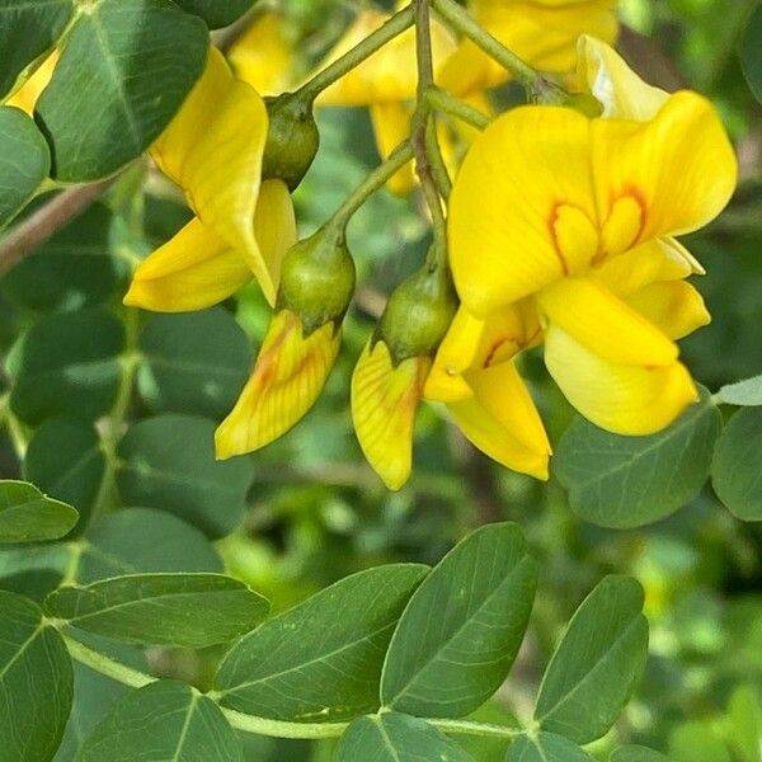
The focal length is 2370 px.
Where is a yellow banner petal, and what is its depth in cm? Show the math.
Location: (220, 158)
Endpoints: (210, 48), (271, 302)
Span in pixels = sqrt((271 - 210)^2 + (302 - 48)^2) = 261 px
Physical span: about 1.6 cm
Depth = focal length * physical span / span in pixels = 2370 * 1.6 / 261 = 14.5 cm
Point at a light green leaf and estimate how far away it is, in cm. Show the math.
Location: (161, 607)
Endpoints: (45, 605), (266, 610)
Span in pixels = sqrt((266 - 45)^2 + (610 - 605)^2) = 221 px
Physical span: about 1.4 cm
Depth = focal length * physical span / span in pixels = 2370 * 1.4 / 221 = 15.0 cm
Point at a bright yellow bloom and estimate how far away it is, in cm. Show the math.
Location: (594, 230)
Endpoints: (583, 43), (617, 432)
Span in pixels = sqrt((617 - 583)^2 + (432 - 43)^2) = 390 px
Physical span: about 2.4 cm
Depth = focal length * physical span / span in pixels = 2370 * 2.4 / 390 = 14.6 cm
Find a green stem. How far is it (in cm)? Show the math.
Location: (263, 721)
Endpoints: (73, 657), (518, 733)
Span in pixels = sqrt((518 - 73)^2 + (733 - 657)^2) = 451 px
Physical span: about 2.9 cm
Depth = focal length * physical span / span in pixels = 2370 * 2.9 / 451 = 15.2 cm
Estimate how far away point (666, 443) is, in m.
0.17
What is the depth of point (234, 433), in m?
0.15
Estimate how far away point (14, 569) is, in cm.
17.1
